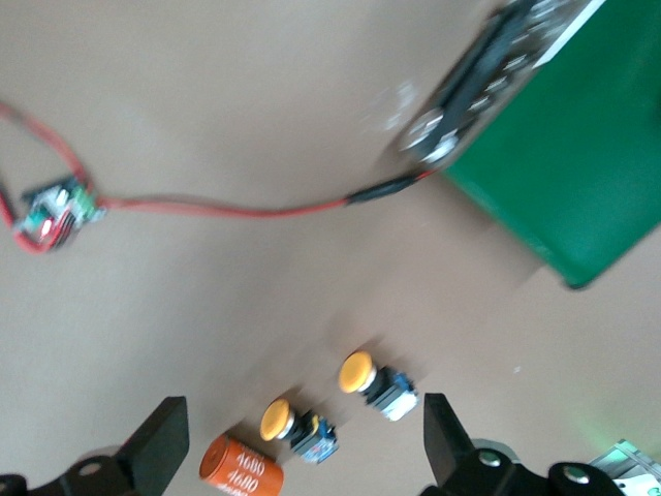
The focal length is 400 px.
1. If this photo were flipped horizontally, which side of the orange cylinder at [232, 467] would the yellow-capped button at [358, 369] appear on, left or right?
left
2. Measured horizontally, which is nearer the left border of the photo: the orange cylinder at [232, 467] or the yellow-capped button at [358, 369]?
the orange cylinder
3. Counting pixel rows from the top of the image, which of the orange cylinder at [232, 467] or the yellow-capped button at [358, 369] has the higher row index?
the orange cylinder
